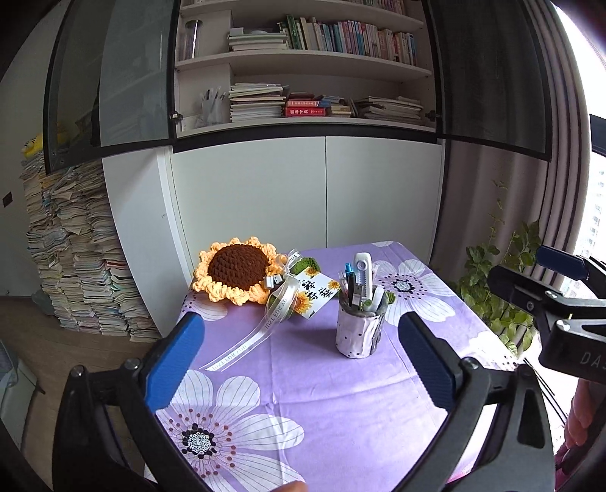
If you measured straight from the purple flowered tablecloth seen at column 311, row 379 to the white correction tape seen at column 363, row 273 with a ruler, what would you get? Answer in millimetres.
About 166 millimetres, straight-line.
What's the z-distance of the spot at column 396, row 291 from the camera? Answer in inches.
18.2 inches.
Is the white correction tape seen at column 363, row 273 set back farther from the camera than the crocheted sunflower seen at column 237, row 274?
no
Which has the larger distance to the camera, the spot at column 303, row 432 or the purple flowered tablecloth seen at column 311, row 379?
The purple flowered tablecloth seen at column 311, row 379 is the more distant one.
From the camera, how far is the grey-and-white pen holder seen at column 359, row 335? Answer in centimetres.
It's 29.5 centimetres away.
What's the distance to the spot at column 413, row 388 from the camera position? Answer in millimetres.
About 256 millimetres.
